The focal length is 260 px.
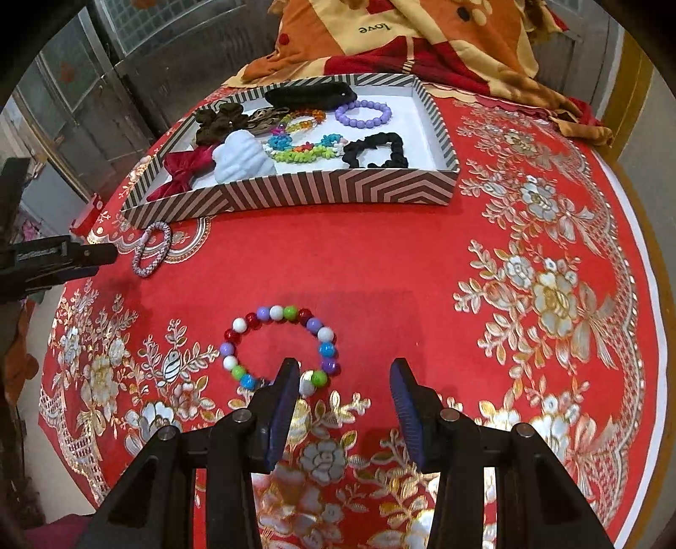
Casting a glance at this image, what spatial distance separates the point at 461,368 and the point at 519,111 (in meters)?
0.412

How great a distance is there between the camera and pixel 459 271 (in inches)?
6.48

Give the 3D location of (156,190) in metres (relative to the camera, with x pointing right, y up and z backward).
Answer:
(-0.199, 0.118, -0.212)

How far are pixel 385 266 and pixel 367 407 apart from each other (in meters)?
0.091

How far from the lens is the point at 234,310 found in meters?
0.172

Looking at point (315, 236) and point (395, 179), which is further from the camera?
point (315, 236)

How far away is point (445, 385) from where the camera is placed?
137mm

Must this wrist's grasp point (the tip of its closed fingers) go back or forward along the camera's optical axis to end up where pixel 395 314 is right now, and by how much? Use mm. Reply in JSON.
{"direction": "forward", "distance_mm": 29}

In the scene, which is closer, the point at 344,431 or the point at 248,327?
the point at 344,431

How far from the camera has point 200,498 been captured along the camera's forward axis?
0.120 m

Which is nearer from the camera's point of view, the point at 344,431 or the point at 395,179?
the point at 344,431

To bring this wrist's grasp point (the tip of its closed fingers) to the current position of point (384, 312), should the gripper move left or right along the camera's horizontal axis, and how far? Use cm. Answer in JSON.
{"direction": "right", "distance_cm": 2.6}

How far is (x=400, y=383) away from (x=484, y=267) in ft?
0.374

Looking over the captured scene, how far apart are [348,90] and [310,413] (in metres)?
0.321

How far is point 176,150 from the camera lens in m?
0.264

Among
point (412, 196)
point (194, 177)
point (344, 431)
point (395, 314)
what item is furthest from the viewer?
point (194, 177)

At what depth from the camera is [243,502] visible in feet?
0.145

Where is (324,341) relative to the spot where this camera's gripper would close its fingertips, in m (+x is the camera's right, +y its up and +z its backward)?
(-0.010, 0.012, -0.020)

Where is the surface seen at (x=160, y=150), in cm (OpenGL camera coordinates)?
(-23.3, 19.3, -23.5)

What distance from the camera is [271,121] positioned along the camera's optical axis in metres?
0.244

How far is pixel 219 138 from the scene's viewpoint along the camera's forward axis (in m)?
0.231

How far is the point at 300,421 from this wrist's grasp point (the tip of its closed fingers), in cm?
4.3

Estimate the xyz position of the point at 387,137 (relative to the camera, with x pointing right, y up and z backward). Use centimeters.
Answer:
(4.5, 15.4, -21.0)

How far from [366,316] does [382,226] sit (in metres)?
0.071

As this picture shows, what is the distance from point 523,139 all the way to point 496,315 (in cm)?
26.2

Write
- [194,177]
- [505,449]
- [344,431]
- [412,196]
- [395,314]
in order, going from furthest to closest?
[194,177] → [412,196] → [395,314] → [344,431] → [505,449]

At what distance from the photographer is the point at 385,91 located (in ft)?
0.873
